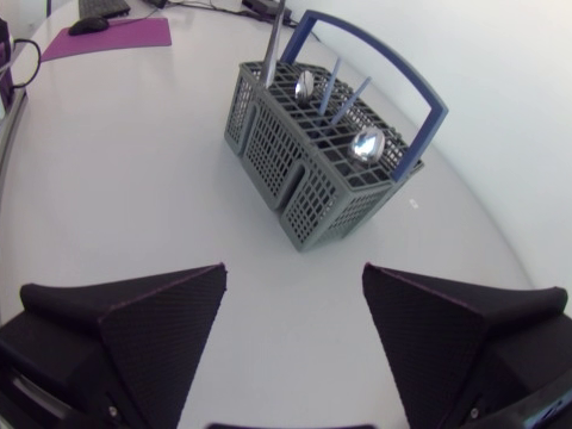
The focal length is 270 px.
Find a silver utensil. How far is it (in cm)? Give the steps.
Location: (368, 143)
Opposite edges: (361, 163), (373, 126)
Apparent span = sqrt((373 - 361)^2 + (163 - 126)^2) = 39 px
Actual span ≈ 3.5 cm
Distance = focal length * actual span / apparent span = 270 * 3.5 / 39 = 24.2 cm
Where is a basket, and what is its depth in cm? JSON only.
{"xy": [325, 192], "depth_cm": 24.5}
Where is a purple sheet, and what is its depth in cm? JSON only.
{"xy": [143, 33], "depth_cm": 51.3}
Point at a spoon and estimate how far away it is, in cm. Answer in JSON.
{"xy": [304, 84], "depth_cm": 26.3}
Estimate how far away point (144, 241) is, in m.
0.25
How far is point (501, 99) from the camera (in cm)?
48.1
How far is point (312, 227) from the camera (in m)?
0.27
